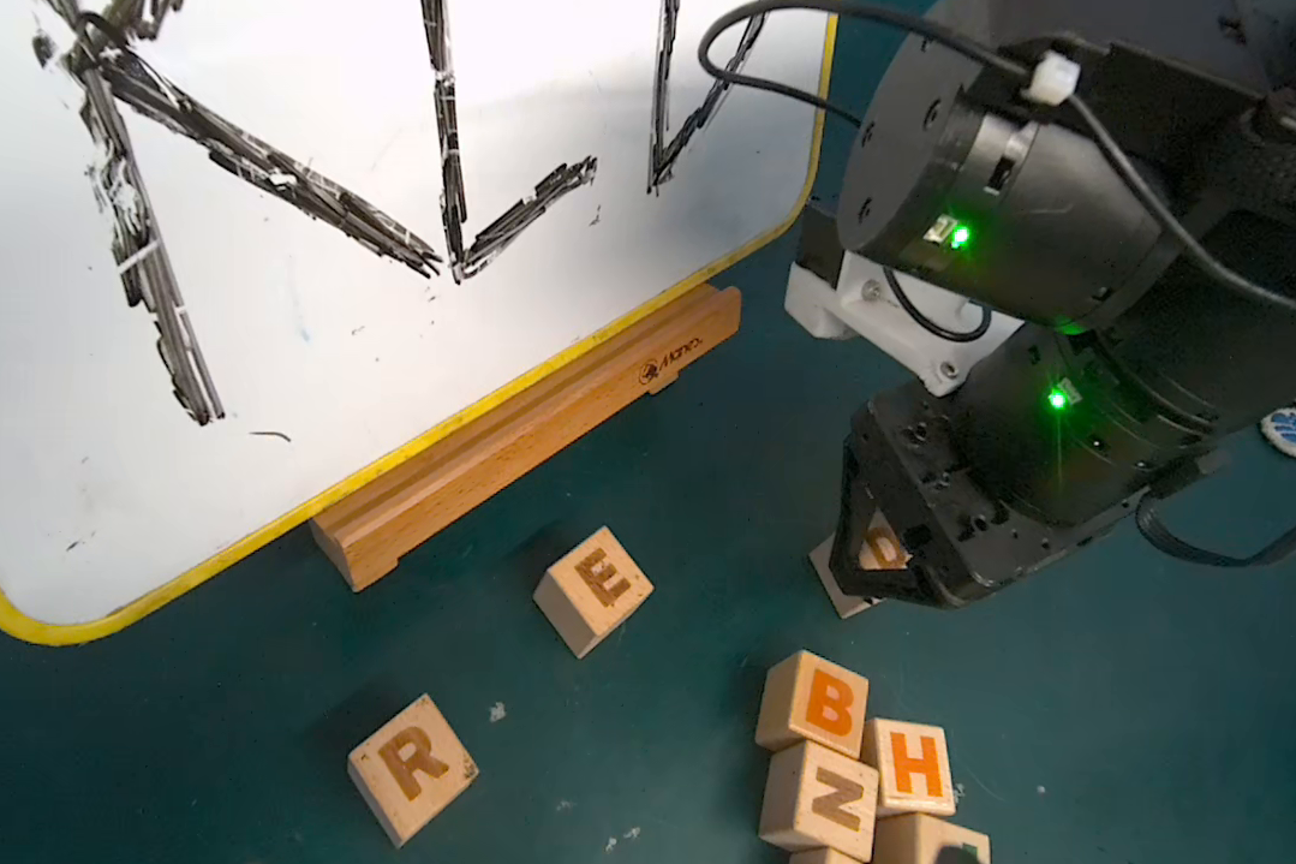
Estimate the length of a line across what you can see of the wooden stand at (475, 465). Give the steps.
Physical span: about 17.9 cm
Opposite edges: (330, 558), (739, 298)
Apparent span = sqrt((739 - 330)^2 + (558 - 298)^2) = 485 px
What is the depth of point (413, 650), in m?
0.289
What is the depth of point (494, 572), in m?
0.310
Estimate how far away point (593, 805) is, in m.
0.282
